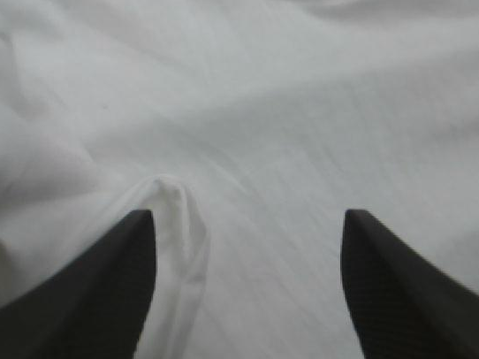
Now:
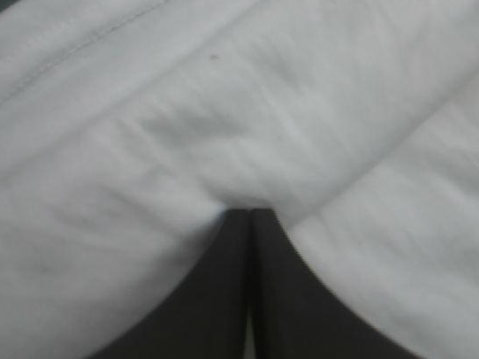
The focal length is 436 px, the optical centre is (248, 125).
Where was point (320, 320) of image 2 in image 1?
on the gripper
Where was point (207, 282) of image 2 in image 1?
on the gripper
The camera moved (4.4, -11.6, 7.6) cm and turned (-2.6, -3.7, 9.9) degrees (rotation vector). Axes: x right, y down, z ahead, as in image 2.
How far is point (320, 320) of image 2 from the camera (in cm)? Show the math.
Same point in image 1: it moves with the camera, so can't triangulate
Depth by eye: about 6.8 cm
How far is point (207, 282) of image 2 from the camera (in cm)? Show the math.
Same point in image 1: it moves with the camera, so can't triangulate
Depth by eye: about 8.0 cm
